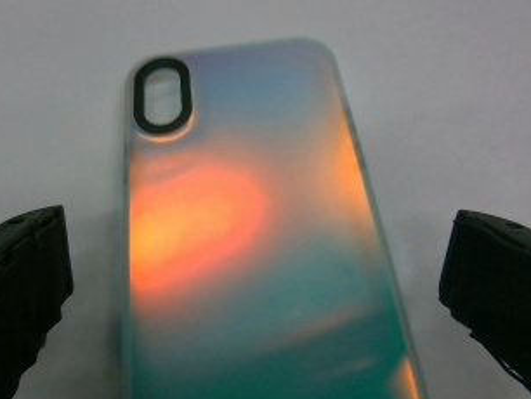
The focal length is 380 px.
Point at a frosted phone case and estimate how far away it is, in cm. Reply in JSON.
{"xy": [264, 330], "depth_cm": 9.0}
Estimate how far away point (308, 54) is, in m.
0.142
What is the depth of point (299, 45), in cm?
14.4
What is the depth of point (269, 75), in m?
0.139
